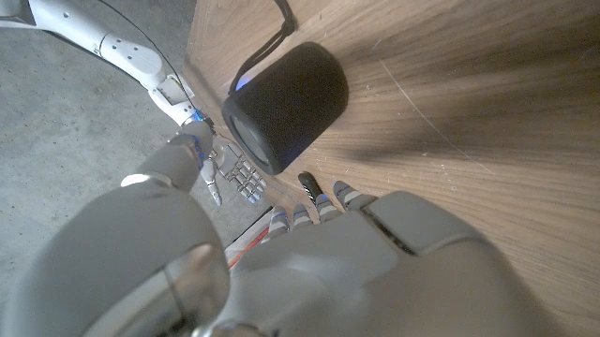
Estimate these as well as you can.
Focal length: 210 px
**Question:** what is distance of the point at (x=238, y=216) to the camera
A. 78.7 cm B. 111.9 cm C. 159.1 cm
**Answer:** B. 111.9 cm

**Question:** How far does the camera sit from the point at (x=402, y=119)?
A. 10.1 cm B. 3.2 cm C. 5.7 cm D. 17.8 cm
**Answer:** D. 17.8 cm

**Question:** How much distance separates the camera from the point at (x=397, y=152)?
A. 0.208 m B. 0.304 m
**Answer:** A. 0.208 m

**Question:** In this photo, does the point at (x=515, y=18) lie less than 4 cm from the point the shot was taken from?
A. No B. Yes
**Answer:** A. No

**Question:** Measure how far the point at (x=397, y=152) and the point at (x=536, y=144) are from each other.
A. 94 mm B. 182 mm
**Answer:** A. 94 mm

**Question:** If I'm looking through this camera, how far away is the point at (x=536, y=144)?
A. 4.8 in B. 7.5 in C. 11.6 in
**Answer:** A. 4.8 in

